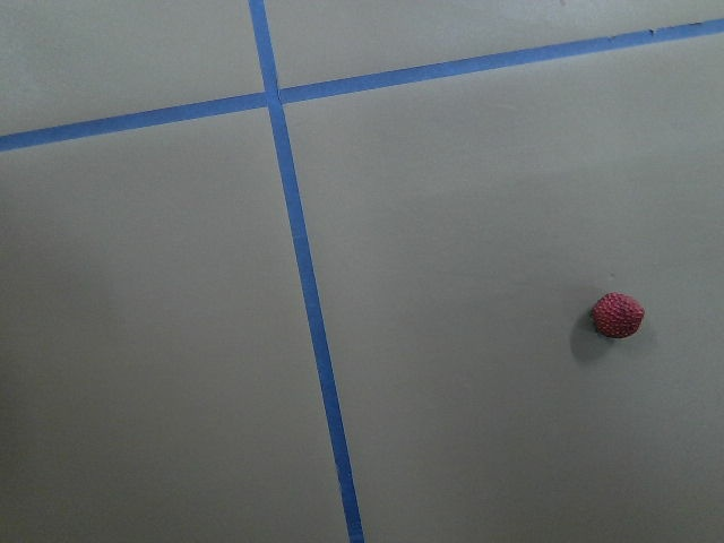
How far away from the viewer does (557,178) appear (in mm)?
359

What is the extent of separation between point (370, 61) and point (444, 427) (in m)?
0.250

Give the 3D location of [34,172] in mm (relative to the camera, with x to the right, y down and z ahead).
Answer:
(-212, -66, 339)

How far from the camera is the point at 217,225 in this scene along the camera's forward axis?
346 millimetres

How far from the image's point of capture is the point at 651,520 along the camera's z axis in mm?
366

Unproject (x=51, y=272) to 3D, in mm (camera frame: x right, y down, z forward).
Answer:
(-201, -2, 340)

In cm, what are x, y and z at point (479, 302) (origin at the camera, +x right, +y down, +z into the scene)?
(7.9, 1.9, 35.7)

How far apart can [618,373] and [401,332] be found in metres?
0.154

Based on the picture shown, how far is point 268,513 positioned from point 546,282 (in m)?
0.243

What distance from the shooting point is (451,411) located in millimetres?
357

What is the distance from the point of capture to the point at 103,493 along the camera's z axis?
34.4 centimetres

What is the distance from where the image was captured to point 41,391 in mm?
341

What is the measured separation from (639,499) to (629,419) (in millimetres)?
57

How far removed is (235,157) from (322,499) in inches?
9.23

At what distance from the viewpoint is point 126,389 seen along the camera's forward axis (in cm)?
34.4

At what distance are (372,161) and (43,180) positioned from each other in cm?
21.4

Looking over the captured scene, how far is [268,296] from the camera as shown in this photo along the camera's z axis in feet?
1.143

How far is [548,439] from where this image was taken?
1.184ft
